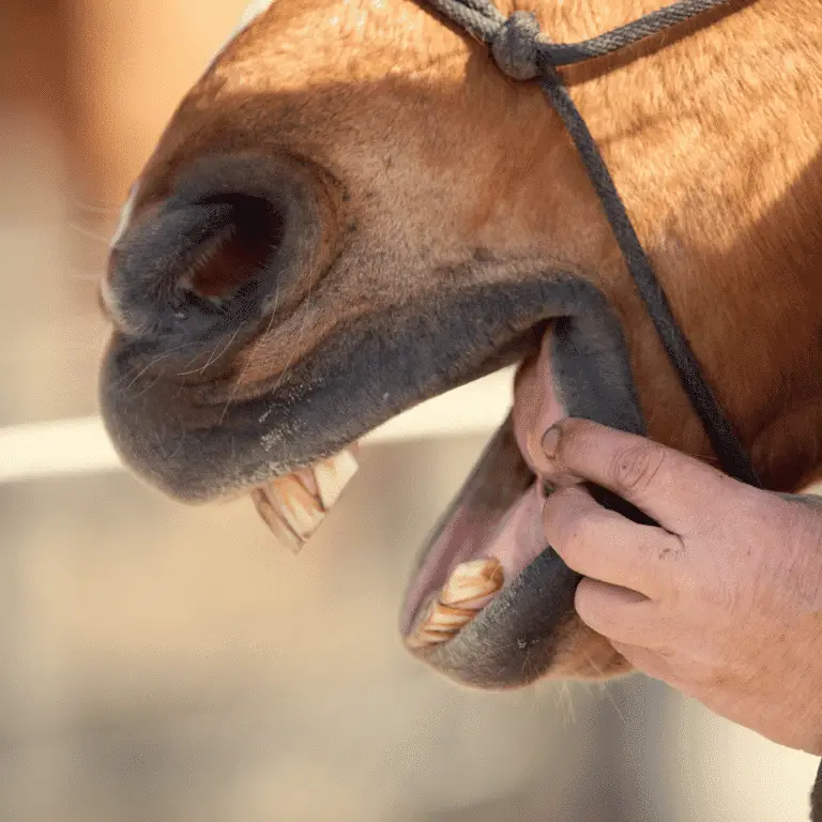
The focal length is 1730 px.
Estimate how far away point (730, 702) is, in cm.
66.3
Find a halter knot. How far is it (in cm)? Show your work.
Pixel: (518, 46)
Edges: (516, 79), (519, 12)
Apparent size = sqrt((519 - 516)^2 + (79 - 12)^2) = 67 px
True size ≈ 2.6 cm
Distance = focal length * true size / apparent size = 1730 * 2.6 / 67 = 67.1 cm
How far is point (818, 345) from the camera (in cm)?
69.8
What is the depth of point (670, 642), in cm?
64.5
